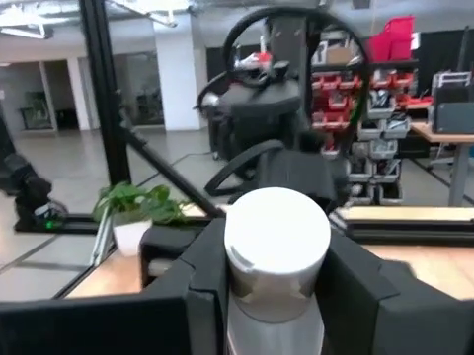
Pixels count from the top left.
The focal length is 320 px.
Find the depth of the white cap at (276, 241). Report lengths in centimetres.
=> 8.2 cm
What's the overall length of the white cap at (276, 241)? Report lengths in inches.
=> 1.5 in
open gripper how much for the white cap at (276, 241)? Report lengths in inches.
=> 1.0 in
